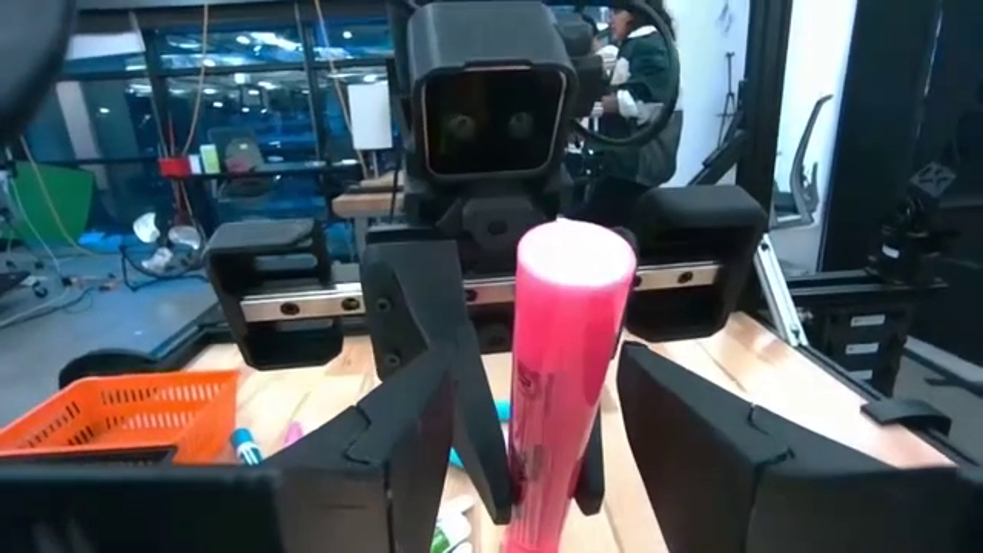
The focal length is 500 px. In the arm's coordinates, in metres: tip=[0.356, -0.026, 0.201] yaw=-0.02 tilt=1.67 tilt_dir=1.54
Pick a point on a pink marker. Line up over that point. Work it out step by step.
Pink marker: at (575, 274)
Where the gripper would land: (550, 503)
Error right in the image ≈ 0.005 m
Error up in the image ≈ -0.030 m, ignoring height (the point only appears above the landing spot because of the viewpoint)
Image right, in the arm's axes = (cos(yaw), sin(yaw)) = (cos(-0.02), sin(-0.02)) = (1.000, -0.020)
Image up, in the arm's axes = (-sin(yaw), cos(yaw)) = (0.020, 1.000)
Move = error right · image right + error up · image up = 0.005 · (1.000, -0.020) + (-0.030) · (0.020, 1.000) = (0.004, -0.030) m
Goal = tip + move = (0.356, -0.026) + (0.004, -0.030) = (0.360, -0.056) m
Length of the move = √(0.004² + (-0.030)²) = 0.030 m
Lined up before the move (within 0.02 m)? 0.030 ≥ 0.02, so no
